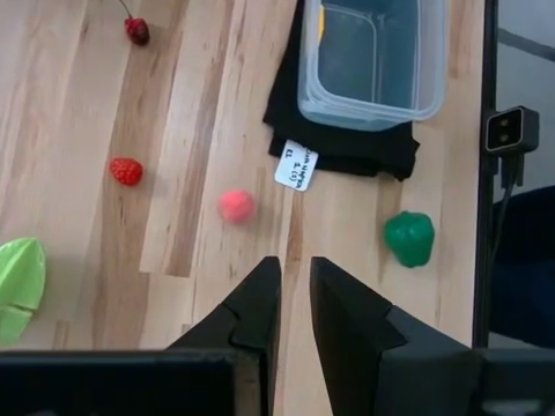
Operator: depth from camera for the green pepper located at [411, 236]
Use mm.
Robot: 364 millimetres
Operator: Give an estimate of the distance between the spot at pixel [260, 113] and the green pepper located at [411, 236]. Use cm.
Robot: 19.1 centimetres
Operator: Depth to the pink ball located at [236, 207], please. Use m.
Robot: 0.332 metres
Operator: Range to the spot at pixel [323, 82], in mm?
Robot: 402 millimetres
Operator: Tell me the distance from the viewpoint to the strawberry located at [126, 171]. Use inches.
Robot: 12.3 inches
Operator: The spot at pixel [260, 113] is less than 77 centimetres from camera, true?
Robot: yes
